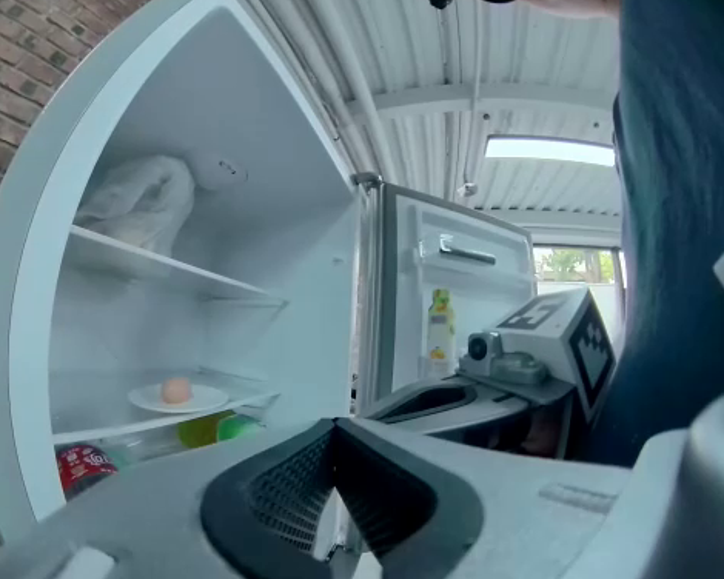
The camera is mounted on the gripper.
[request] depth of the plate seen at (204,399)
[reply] About 11.4 in from the camera.
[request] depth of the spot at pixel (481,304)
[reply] About 19.7 in from the camera.
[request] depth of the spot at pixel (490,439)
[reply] About 4.5 in from the camera.
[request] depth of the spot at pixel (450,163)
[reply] About 84.1 in from the camera.
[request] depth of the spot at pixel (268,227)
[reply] About 21.6 in from the camera.
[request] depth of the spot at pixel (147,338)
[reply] About 15.4 in from the camera.
